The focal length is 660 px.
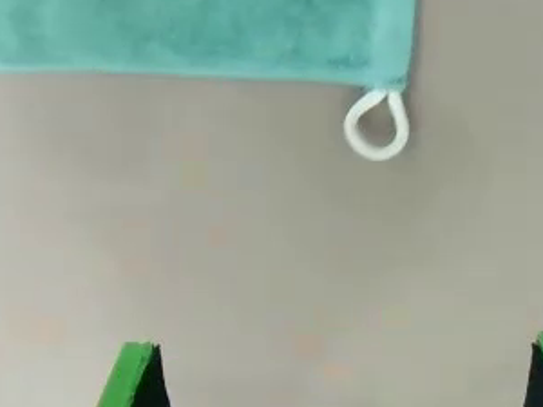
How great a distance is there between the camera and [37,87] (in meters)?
0.324

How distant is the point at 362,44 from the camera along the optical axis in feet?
0.891

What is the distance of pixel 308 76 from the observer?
0.284 m

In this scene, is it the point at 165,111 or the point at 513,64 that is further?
the point at 165,111

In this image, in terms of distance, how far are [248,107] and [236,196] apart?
45 millimetres

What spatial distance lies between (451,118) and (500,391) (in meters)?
0.152

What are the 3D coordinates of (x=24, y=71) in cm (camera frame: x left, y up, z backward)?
(13.0, 6.7, -32.2)

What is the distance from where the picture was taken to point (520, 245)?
0.288 metres

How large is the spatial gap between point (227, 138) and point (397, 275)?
0.104m

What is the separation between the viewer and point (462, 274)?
302 millimetres

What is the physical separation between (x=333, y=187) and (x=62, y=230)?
0.513 feet

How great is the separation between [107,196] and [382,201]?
0.467 feet

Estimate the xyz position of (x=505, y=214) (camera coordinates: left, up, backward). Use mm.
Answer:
(-106, -6, -284)

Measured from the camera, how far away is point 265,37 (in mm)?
282

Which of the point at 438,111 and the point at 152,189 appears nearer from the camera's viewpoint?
the point at 438,111

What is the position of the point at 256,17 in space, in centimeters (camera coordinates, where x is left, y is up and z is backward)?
(0.8, 8.1, -28.0)

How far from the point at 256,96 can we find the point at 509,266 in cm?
14.2

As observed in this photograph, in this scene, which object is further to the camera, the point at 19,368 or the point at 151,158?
the point at 19,368

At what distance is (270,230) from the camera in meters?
0.320

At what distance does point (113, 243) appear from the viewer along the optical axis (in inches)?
13.71

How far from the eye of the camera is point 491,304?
11.97 inches

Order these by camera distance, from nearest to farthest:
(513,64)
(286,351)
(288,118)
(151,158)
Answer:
1. (513,64)
2. (288,118)
3. (151,158)
4. (286,351)

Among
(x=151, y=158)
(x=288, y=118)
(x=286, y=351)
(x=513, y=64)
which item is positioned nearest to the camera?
(x=513, y=64)
